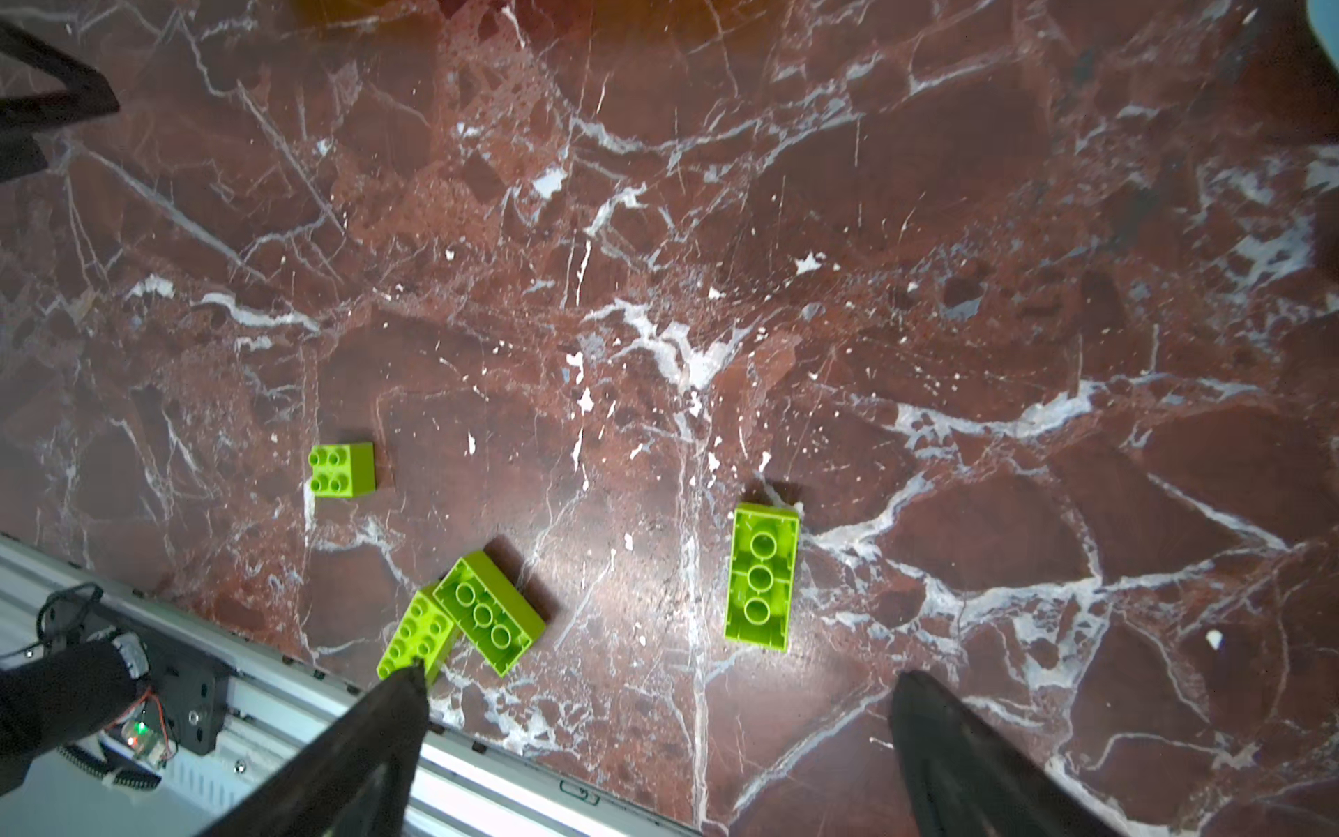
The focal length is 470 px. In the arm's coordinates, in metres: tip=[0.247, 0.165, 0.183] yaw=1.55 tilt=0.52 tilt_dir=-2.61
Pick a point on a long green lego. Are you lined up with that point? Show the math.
Long green lego: at (761, 576)
Going straight down, the gripper lands at: (732, 516)
Offset right in the image ~ 0.015 m
Offset up in the image ~ -0.030 m
Image right, in the arm's axes = (cos(yaw), sin(yaw)) = (cos(1.55), sin(1.55)) = (0.021, 1.000)
Image up, in the arm's axes = (-sin(yaw), cos(yaw)) = (-1.000, 0.021)
Move = offset right * image right + offset up * image up = 0.015 * (0.021, 1.000) + (-0.030) * (-1.000, 0.021) = (0.030, 0.014) m
New position = tip + move = (0.247, 0.165) + (0.030, 0.014) = (0.277, 0.179) m
Length of the move = sqrt(0.030**2 + 0.014**2) = 0.033 m
Lined up (within 0.02 m)? 0.033 >= 0.02, so no
